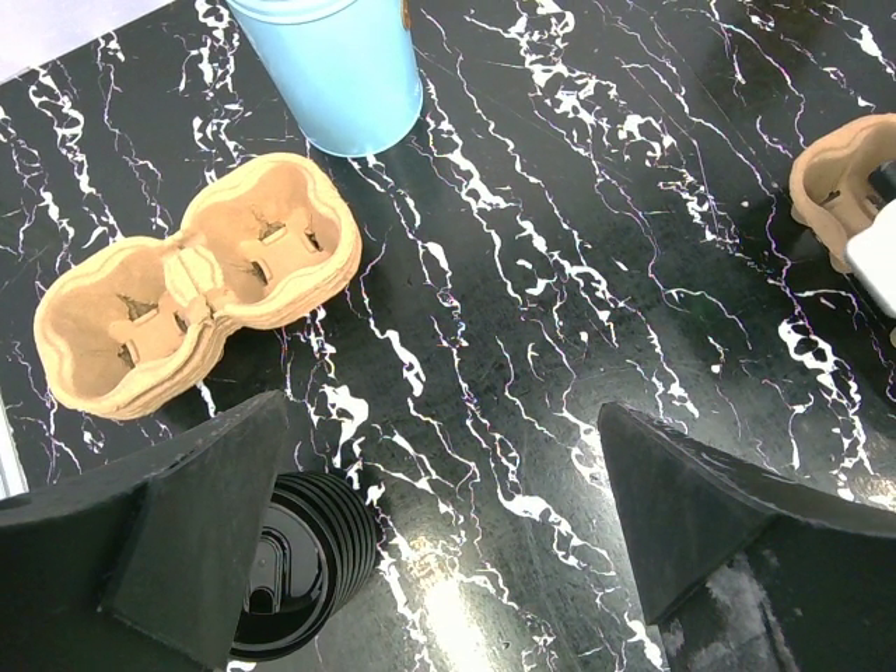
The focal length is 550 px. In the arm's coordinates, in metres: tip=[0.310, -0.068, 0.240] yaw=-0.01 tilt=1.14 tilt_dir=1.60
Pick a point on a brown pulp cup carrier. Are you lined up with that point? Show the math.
Brown pulp cup carrier: pixel (135, 322)
Going straight down, the gripper lands at: (478, 462)
Offset right in the picture ≈ -0.239 m
Offset up in the picture ≈ 0.094 m
Picture right, in the arm's axes = (cos(yaw), sin(yaw)) = (cos(-0.01), sin(-0.01)) = (1.000, -0.010)
Picture up, in the arm's axes = (-sin(yaw), cos(yaw)) = (0.010, 1.000)
Move = offset right · picture right + offset up · picture up = -0.239 · (1.000, -0.010) + 0.094 · (0.010, 1.000) = (-0.238, 0.096) m
Goal = tip + move = (0.310, -0.068) + (-0.238, 0.096) = (0.072, 0.028) m
Length of the move = √((-0.238)² + 0.096²) = 0.257 m
Lined up (within 0.02 m)? 0.257 ≥ 0.02, so no
